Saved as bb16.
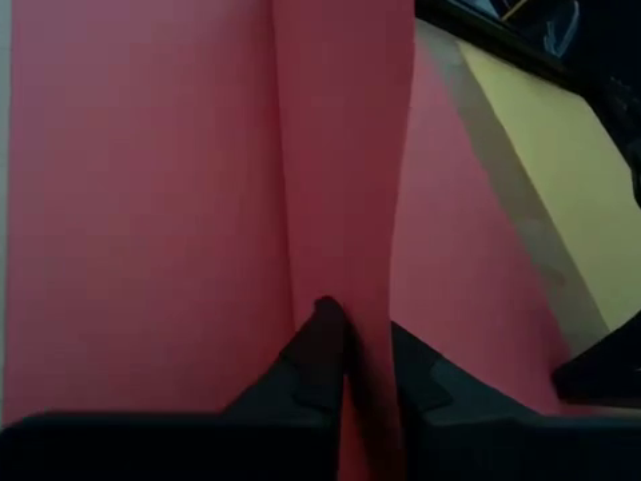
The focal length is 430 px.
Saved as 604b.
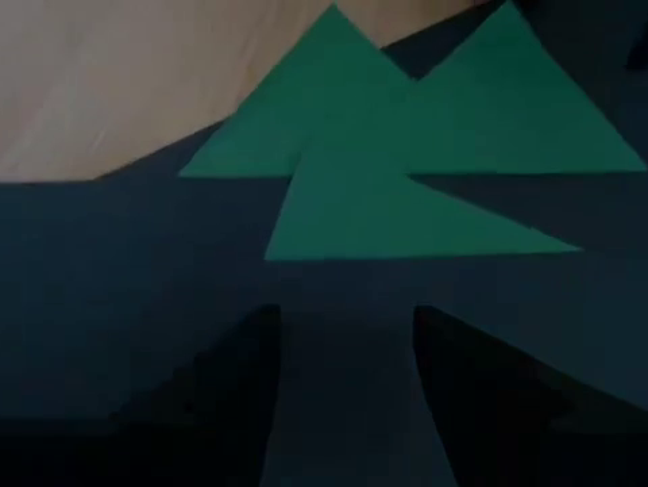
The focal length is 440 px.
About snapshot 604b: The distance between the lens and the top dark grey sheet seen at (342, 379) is 12 cm.
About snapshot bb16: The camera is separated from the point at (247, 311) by 13 cm.
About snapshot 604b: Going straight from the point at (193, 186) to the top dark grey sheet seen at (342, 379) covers 7 cm.
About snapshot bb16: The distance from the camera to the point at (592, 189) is 36 cm.
